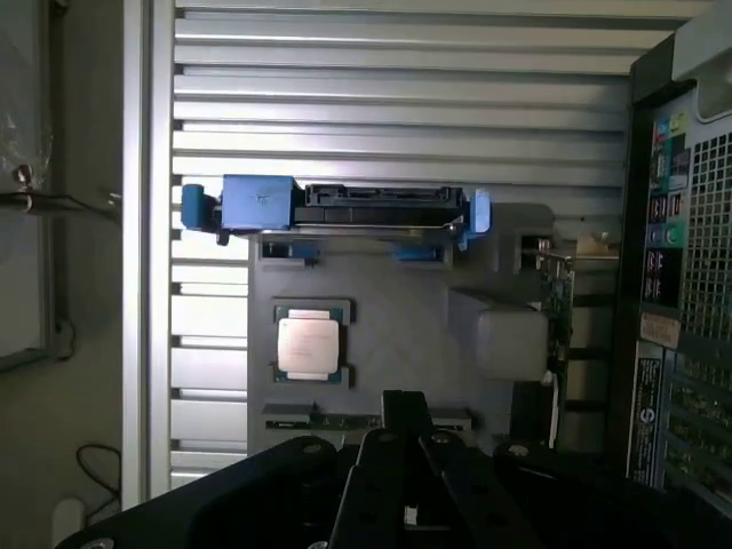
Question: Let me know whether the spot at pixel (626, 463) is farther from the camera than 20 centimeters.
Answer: yes

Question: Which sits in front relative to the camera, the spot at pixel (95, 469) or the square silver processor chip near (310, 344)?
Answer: Between the spot at pixel (95, 469) and the square silver processor chip near (310, 344), the one more in the foreground is the square silver processor chip near (310, 344).

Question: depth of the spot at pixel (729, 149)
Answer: The distance from the camera to the spot at pixel (729, 149) is 24 centimeters.

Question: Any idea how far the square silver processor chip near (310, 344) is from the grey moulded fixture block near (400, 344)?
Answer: In the real scene, the square silver processor chip near (310, 344) and the grey moulded fixture block near (400, 344) are separated by 6 centimeters, point to point.

